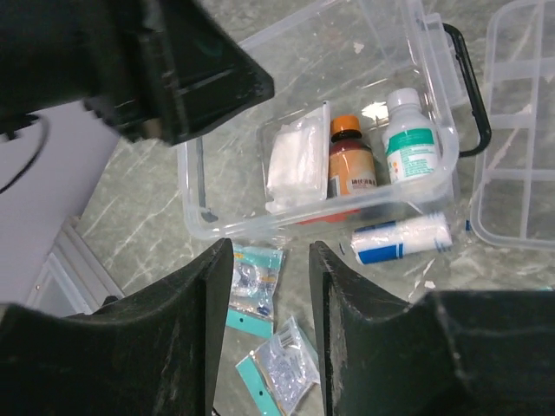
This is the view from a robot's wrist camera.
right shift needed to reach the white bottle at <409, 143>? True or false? true
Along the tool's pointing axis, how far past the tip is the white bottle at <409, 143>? 13.7 cm
